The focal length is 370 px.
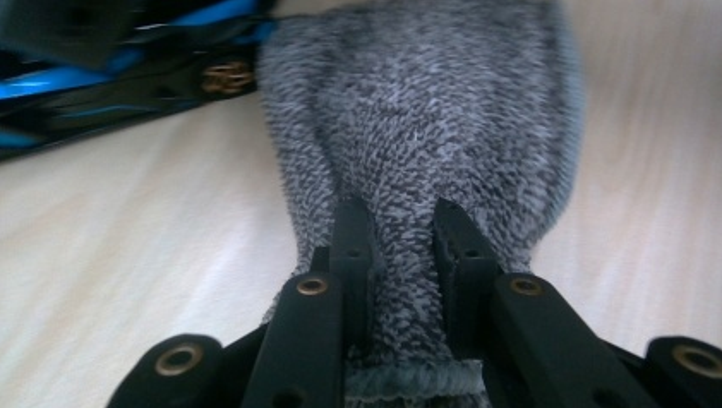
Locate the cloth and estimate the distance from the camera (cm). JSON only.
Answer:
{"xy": [426, 108], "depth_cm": 9.8}

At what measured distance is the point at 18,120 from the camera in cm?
11.1

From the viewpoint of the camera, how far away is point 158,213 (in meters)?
0.12

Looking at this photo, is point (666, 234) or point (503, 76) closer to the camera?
point (503, 76)

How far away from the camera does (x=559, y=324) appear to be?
0.06 m

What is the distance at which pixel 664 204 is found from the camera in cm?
14.7

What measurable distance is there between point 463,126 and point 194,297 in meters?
0.10

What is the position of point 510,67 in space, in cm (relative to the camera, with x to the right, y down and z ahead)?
(4.4, -4.0, 10.8)

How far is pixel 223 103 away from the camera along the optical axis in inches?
5.50

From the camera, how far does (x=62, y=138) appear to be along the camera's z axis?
4.83 inches

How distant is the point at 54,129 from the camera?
118 millimetres

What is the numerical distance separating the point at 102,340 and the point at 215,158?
6.6cm

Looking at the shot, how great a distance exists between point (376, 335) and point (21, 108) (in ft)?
0.40

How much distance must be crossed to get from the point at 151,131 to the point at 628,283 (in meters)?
0.18

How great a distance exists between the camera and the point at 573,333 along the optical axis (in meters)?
0.06

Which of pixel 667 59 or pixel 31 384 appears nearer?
pixel 31 384

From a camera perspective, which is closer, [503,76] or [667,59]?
[503,76]

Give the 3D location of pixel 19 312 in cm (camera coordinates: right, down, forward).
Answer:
(-10.1, 3.2, 10.9)
